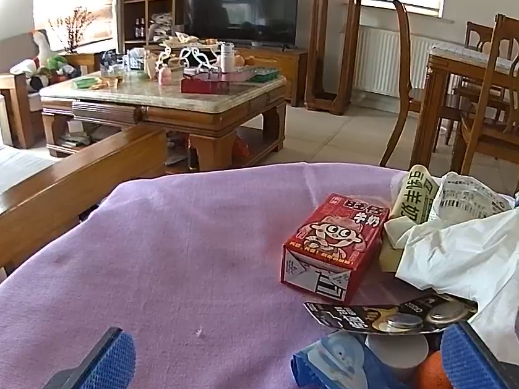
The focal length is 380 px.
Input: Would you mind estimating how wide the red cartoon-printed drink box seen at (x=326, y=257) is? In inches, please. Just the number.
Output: 2.1
